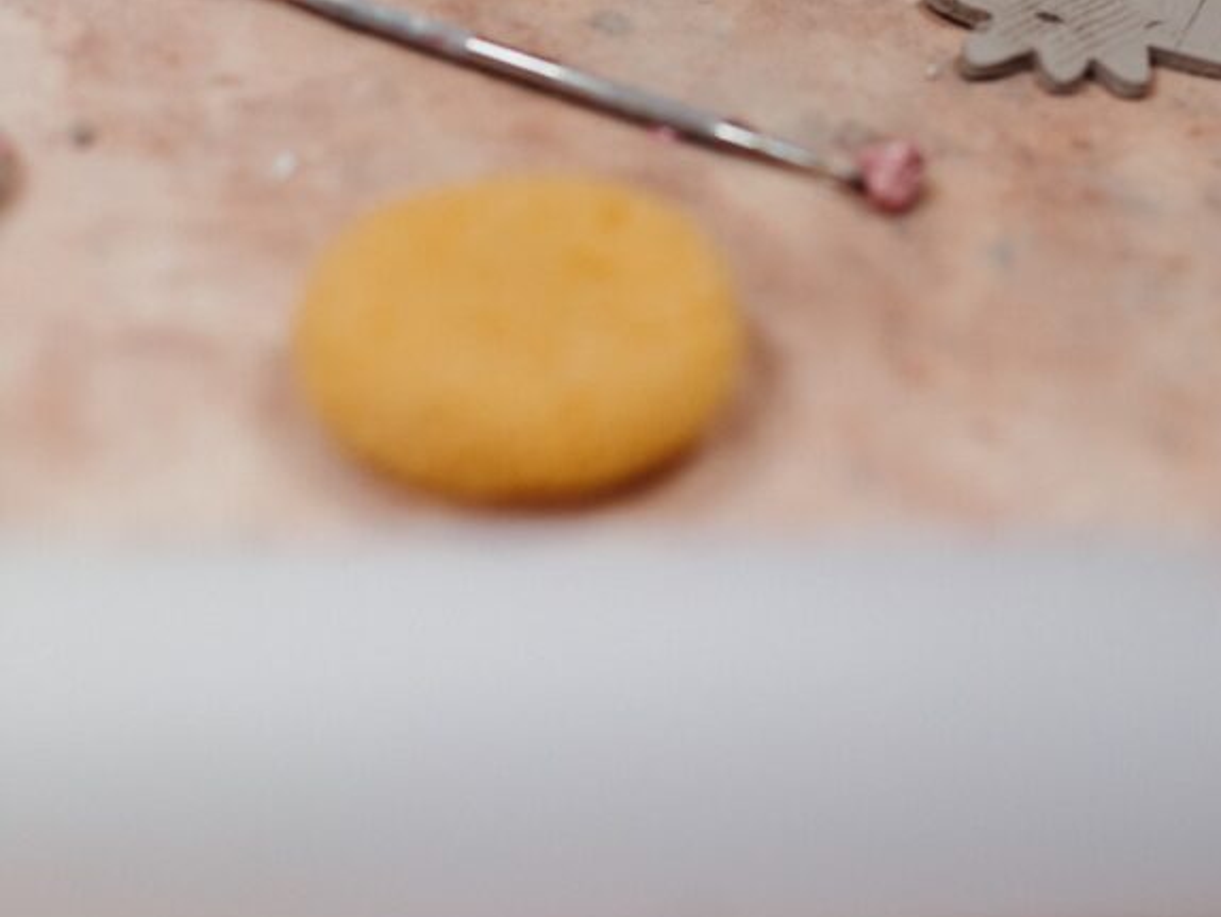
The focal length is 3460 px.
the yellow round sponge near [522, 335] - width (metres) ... 0.077
